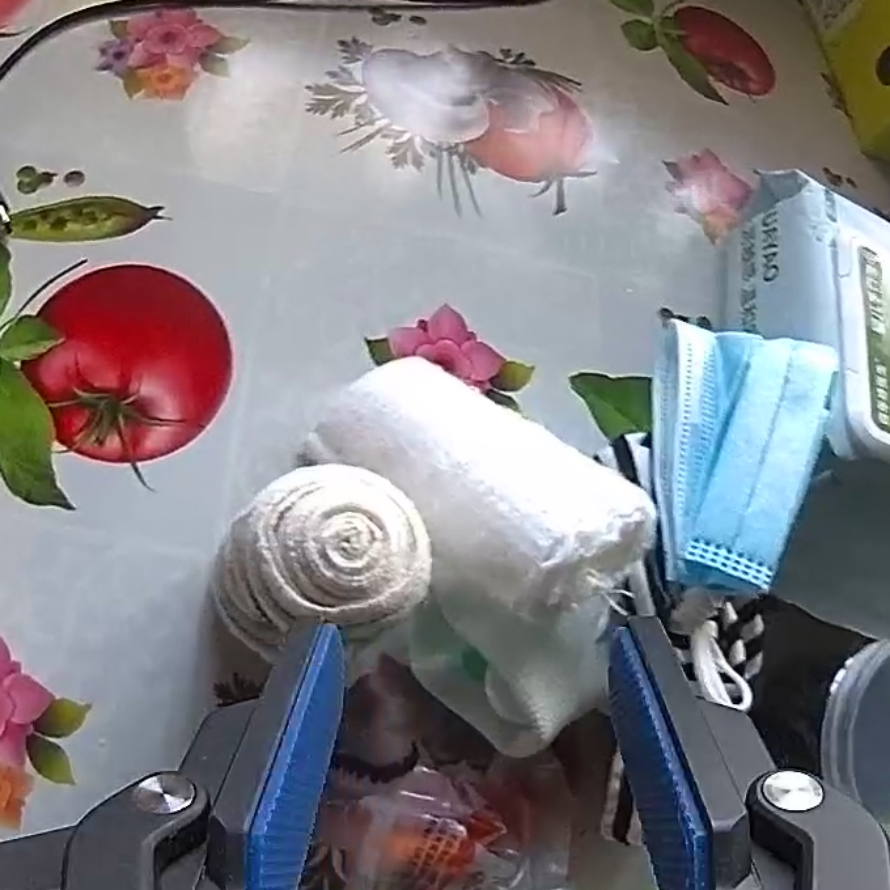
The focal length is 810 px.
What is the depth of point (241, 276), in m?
0.26
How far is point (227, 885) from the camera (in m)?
0.07
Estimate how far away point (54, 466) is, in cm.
22.0
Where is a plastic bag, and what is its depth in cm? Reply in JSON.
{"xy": [470, 847], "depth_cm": 19.4}
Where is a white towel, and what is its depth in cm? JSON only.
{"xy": [331, 546], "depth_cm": 16.0}
